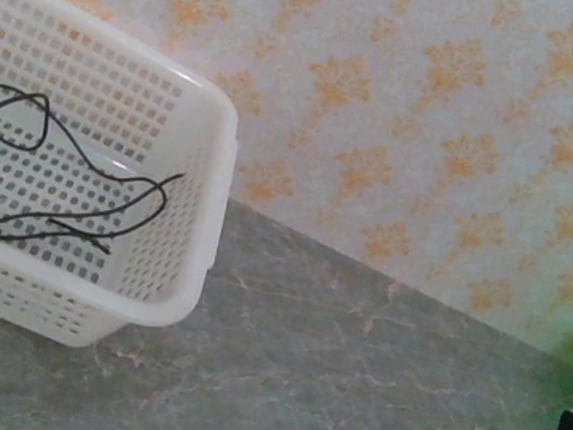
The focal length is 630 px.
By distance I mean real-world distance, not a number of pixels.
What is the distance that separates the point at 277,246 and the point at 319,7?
22.7cm

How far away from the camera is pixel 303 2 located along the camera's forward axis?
49.6cm

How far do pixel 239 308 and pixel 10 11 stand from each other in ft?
0.998

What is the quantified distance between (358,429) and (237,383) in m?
0.113

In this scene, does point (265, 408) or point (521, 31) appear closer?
point (265, 408)

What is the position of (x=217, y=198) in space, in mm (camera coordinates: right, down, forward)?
(-48, -12, 433)

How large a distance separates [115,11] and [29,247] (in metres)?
0.205

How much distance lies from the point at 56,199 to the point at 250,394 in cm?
21.3

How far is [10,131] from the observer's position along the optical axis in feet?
1.651

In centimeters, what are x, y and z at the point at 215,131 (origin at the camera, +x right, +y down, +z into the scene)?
(-5.7, -6.7, 50.2)

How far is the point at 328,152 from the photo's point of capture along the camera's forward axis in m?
0.587

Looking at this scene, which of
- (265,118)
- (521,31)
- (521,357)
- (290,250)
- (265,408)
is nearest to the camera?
(265,408)

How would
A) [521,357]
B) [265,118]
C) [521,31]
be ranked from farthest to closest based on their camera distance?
[521,357] > [265,118] > [521,31]

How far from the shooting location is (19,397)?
372 mm

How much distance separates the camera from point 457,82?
21.23 inches

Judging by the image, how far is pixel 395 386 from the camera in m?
0.571

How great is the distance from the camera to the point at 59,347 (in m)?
0.409

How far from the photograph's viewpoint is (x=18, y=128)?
509 mm

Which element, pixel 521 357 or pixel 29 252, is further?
pixel 521 357

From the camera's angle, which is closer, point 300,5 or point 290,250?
point 300,5

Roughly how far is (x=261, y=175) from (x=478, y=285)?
27.3 centimetres

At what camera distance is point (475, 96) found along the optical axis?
0.547m

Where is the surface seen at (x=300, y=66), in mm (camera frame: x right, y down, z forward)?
(11, -126, 531)
